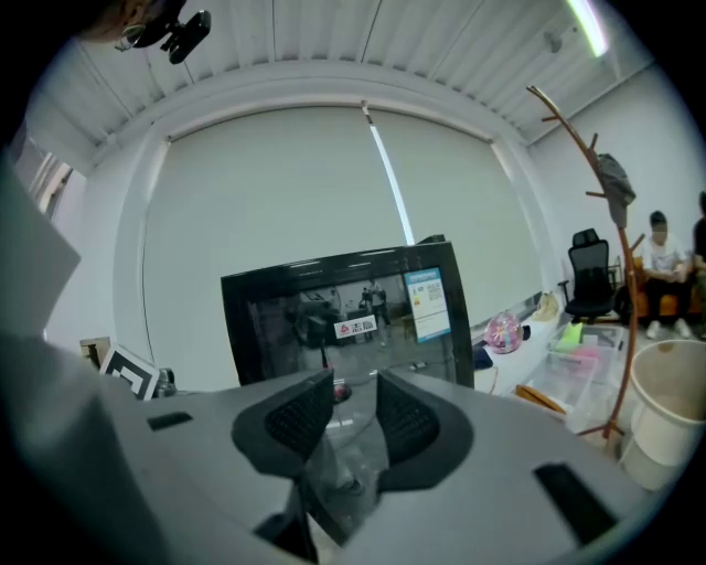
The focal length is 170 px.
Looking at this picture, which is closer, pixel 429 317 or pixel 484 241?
pixel 429 317

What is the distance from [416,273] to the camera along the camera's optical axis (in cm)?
25.5

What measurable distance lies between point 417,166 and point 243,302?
1401 mm

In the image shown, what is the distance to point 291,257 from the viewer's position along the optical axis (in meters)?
0.820

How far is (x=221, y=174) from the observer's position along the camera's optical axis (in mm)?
769

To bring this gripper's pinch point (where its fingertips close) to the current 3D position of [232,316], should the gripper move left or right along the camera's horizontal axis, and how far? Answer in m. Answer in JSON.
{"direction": "left", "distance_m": 0.164}

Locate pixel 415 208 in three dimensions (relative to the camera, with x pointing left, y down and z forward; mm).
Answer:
(-396, -512, 997)

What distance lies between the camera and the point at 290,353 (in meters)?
0.212

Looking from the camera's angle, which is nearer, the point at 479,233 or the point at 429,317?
the point at 429,317

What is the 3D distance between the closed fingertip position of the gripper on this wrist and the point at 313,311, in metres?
0.127

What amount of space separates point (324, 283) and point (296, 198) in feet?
2.782

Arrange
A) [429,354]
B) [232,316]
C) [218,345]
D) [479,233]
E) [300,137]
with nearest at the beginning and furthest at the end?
1. [232,316]
2. [429,354]
3. [218,345]
4. [300,137]
5. [479,233]

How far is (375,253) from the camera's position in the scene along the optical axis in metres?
0.245

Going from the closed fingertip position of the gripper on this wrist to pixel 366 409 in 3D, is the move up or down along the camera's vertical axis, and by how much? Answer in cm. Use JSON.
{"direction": "down", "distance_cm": 13.4}

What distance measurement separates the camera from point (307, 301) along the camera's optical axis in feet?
0.730

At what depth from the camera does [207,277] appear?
720 mm

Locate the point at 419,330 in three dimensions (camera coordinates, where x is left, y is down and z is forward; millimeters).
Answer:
(-101, 69, 246)

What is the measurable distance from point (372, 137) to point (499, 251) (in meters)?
1.376

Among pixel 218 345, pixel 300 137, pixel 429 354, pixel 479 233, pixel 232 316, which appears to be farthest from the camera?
pixel 479 233

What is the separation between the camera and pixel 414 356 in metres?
0.240

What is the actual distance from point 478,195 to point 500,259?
0.589 meters

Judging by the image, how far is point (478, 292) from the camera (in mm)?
1039

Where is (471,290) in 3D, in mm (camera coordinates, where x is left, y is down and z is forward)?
(-818, 33, 1027)

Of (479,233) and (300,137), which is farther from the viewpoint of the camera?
(479,233)

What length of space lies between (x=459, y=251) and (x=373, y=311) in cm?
110.0

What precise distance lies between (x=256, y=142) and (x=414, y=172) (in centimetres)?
113.3

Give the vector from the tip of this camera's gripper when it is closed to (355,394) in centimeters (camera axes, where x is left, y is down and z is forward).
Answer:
(-0.8, 10.7, 11.3)
